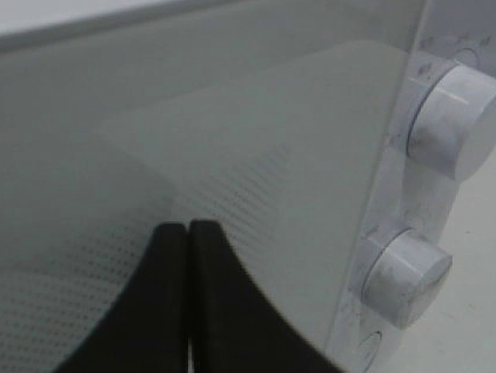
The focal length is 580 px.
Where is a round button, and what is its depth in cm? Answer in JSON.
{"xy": [462, 115], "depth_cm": 21.9}
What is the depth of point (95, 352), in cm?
7.4
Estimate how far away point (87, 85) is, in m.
0.098
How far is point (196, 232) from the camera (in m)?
0.110
